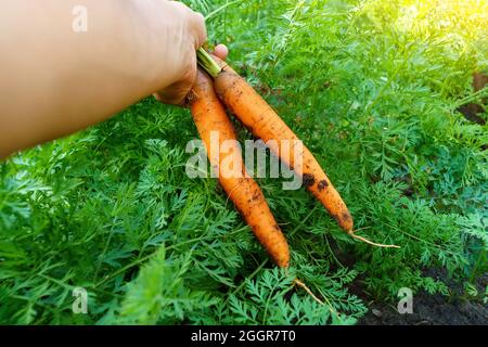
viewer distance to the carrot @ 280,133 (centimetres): 52.2
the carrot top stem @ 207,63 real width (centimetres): 1.0
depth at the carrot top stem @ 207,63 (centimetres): 52.3
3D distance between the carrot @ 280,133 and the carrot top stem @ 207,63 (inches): 2.9
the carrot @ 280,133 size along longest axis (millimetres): 195
